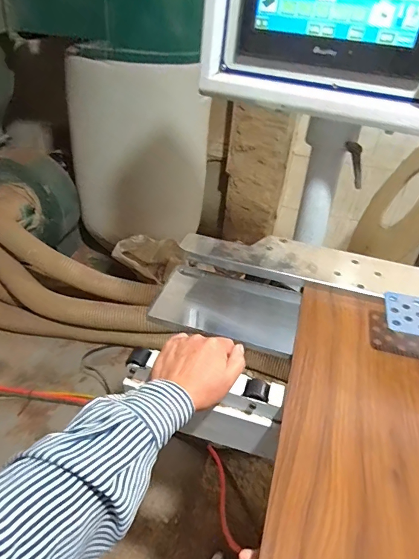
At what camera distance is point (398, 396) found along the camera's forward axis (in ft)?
1.525

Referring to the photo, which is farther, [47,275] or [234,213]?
[234,213]

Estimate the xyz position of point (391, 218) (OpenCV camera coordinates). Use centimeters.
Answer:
(54.8, -18.3, 121.4)

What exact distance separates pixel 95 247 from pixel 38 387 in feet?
2.537

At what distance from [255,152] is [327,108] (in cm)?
134.1

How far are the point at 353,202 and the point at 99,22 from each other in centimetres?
152.5

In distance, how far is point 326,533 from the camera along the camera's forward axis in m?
0.341

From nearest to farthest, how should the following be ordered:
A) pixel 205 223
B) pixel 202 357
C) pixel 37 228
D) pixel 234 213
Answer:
pixel 202 357, pixel 37 228, pixel 234 213, pixel 205 223

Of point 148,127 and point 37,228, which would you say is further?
point 37,228

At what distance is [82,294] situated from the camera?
1.879 meters

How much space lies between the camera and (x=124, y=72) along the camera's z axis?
1517 mm

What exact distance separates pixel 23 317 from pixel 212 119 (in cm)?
134.1

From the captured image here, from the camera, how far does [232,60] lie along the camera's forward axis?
0.648 metres

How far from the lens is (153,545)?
46.03 inches

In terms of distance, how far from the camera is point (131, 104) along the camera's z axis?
1.609m

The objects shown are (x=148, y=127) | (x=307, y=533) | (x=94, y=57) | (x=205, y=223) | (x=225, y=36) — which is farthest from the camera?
(x=205, y=223)

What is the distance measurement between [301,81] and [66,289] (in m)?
1.547

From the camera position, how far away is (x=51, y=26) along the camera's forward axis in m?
1.478

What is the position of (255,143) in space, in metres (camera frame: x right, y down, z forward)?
(0.215, -0.641, 1.901)

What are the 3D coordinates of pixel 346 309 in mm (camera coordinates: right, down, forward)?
(199, 43, 584)

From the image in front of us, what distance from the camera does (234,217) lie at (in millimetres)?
2205

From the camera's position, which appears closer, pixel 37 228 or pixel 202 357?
pixel 202 357

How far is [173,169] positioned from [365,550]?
1.706 m
